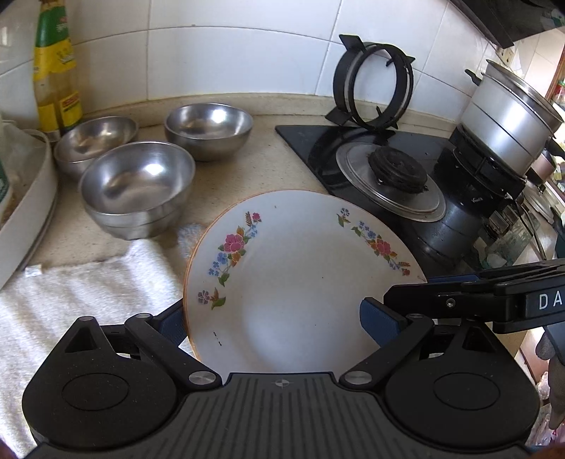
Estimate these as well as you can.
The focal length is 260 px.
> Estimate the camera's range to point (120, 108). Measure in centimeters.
31.6 cm
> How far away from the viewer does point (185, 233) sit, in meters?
0.231 m
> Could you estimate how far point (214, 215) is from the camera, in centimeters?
26.2 cm
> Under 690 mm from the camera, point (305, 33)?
yes
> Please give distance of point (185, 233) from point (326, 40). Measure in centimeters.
42.0 cm
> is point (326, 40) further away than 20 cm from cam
yes
